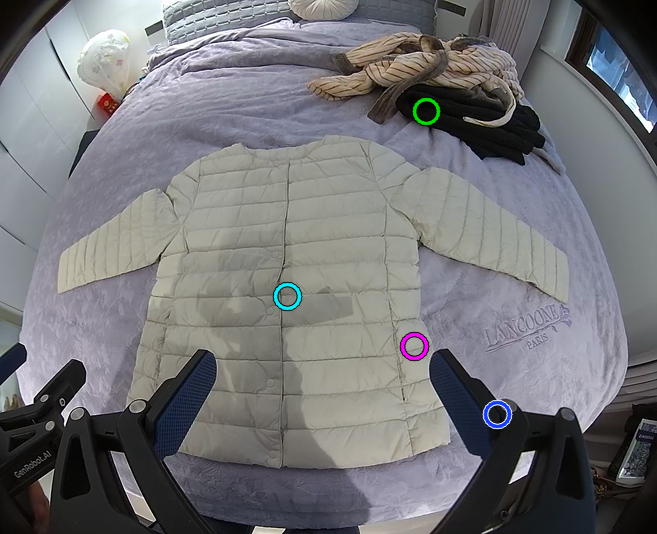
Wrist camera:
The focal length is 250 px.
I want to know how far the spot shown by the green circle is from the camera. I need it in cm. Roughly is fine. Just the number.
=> 43
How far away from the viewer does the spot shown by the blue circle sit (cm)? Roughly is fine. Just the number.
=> 6
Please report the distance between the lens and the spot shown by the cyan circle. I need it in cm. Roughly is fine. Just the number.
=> 32
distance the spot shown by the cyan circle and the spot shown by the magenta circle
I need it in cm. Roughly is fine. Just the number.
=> 17
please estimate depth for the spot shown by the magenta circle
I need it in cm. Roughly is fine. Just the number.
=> 29
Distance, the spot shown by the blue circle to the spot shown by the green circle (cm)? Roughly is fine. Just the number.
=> 58
